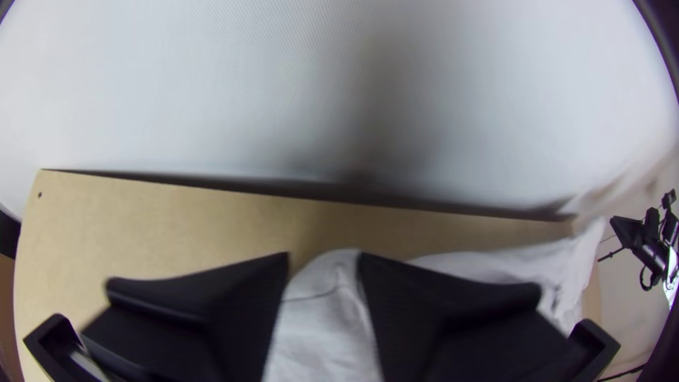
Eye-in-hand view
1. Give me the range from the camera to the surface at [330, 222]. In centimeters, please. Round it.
18 centimeters
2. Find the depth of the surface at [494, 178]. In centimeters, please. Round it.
21 centimeters
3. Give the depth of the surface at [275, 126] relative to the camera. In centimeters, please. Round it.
14 centimeters
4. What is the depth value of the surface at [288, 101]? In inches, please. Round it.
5 inches
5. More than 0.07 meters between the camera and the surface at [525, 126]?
Yes
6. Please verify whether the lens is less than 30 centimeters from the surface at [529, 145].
Yes
